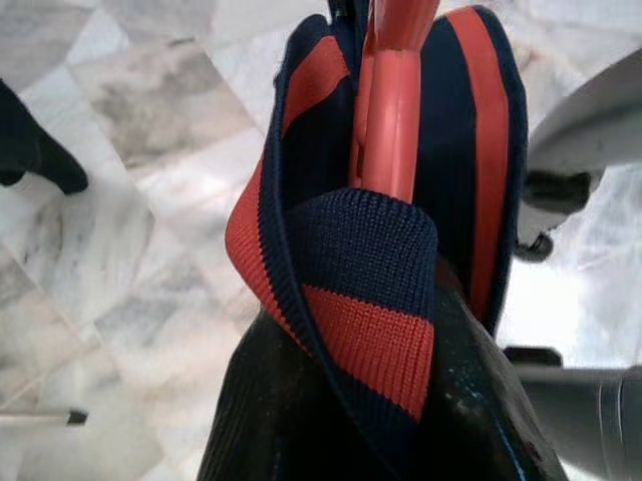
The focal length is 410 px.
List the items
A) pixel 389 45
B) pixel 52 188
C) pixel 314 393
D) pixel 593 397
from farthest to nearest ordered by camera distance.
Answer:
pixel 52 188, pixel 593 397, pixel 389 45, pixel 314 393

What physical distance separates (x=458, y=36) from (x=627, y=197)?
2.877 ft

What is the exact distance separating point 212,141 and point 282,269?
91.7 cm

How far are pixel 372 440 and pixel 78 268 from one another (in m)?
1.001

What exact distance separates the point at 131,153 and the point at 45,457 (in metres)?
0.665

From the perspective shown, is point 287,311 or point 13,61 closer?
point 287,311

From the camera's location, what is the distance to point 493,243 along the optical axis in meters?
0.087

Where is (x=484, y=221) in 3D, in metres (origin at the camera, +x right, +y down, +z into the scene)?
(0.035, -0.004, 0.090)

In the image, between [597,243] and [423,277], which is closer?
[423,277]

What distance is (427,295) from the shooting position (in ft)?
0.197

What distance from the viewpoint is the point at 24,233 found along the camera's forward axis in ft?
3.018

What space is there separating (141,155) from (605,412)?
94.4 cm

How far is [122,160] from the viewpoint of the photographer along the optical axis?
925 mm

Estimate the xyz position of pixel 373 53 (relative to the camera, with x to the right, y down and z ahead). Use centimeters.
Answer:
(1.1, -4.0, 8.8)

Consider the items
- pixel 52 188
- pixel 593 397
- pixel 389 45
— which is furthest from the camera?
pixel 52 188

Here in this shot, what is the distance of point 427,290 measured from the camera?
0.199 feet

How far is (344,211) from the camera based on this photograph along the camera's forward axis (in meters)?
0.063

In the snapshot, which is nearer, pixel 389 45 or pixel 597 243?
pixel 389 45

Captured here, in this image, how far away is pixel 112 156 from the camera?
930mm

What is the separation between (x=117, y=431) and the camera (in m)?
0.812

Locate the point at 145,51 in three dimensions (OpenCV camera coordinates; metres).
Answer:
(-0.434, -0.453, 0.974)

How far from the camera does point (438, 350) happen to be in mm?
58

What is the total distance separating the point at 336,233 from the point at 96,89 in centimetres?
111.7
